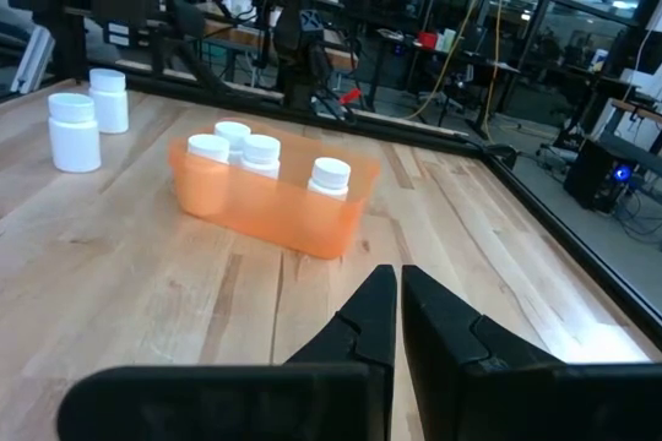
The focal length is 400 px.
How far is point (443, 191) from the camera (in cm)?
59.2
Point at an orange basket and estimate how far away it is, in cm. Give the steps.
Location: (265, 207)
Endpoints: (169, 152), (361, 212)
Size in pixels = √((361 - 169)² + (212 - 152)²) = 201 px
Actual size ≈ 17.9 cm
Distance from the camera = focal length · actual size / size in pixels = 400 · 17.9 / 201 = 35.6 cm
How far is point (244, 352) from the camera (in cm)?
26.4
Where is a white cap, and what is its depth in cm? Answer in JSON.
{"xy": [71, 105], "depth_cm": 36.8}
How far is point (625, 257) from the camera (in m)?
2.513
